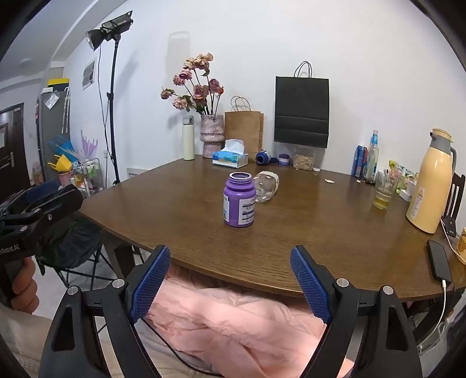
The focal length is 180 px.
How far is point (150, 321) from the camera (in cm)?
25.3
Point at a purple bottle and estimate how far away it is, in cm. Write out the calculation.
Position in the image: (239, 203)
Edges: (239, 227), (240, 172)
Apparent size = √((240 - 239)² + (227 - 172)²) = 55 px
Actual size ≈ 10.9 cm
Depth = focal length × actual size / apparent size = 180 × 10.9 / 55 = 35.7 cm
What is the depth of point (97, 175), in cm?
157.2
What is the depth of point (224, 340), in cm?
19.4
